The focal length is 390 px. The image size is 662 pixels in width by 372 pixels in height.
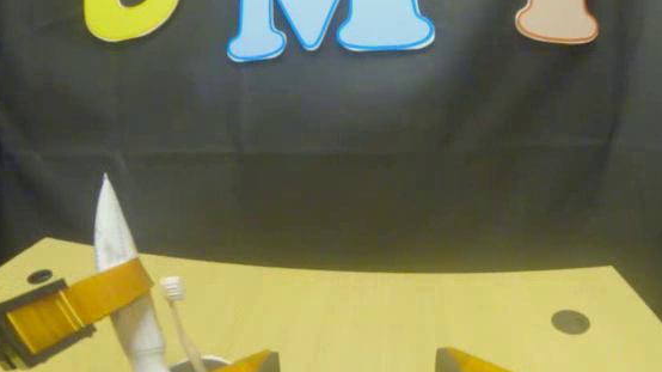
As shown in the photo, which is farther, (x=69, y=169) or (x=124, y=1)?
(x=69, y=169)

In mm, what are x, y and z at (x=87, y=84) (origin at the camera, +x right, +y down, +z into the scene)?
(-533, -249, 684)

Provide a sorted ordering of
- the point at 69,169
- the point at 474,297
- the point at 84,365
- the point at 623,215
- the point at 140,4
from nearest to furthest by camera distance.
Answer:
the point at 84,365
the point at 474,297
the point at 623,215
the point at 140,4
the point at 69,169

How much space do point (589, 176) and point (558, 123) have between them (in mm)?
119

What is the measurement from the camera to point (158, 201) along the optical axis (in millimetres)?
725

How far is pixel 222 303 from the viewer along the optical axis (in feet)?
1.620

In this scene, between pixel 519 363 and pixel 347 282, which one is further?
pixel 347 282

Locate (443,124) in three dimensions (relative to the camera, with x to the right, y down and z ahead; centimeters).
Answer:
(17.0, -10.5, 55.6)

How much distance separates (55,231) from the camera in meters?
0.801

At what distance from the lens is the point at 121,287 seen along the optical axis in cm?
21.5

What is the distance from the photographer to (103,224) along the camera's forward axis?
0.230 metres

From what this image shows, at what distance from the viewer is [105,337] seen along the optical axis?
39.3cm

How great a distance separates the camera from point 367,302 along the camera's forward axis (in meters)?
0.489

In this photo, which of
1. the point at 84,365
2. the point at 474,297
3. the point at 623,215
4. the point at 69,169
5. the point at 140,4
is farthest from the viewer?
the point at 69,169

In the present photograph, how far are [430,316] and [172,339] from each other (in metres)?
0.326

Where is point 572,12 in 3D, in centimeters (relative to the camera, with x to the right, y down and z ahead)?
(36.0, -30.4, 44.0)

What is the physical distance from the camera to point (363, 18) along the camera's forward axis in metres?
0.531

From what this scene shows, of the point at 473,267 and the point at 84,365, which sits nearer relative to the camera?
the point at 84,365

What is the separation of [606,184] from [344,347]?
1.675 feet

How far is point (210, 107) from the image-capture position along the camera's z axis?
0.647m

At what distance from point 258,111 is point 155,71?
0.801 feet

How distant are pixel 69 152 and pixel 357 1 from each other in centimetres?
71.2

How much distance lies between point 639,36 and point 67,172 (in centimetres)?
118.5
